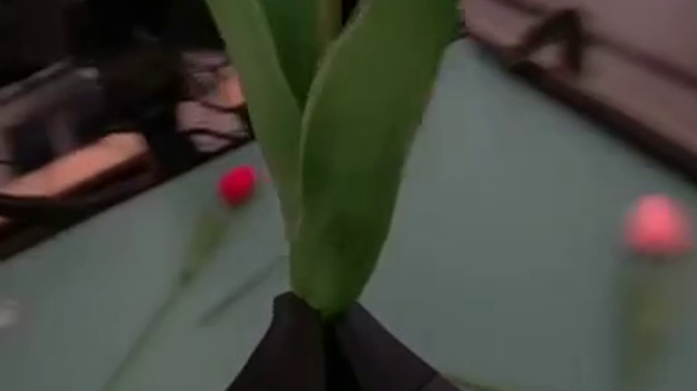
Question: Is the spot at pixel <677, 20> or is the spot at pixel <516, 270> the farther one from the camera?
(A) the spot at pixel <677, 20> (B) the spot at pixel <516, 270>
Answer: (A) the spot at pixel <677, 20>

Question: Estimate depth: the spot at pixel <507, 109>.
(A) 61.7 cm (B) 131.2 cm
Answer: (A) 61.7 cm

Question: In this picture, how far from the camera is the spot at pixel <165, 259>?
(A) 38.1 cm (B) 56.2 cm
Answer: (B) 56.2 cm

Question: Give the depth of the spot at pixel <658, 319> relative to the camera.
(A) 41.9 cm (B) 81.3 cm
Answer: (A) 41.9 cm

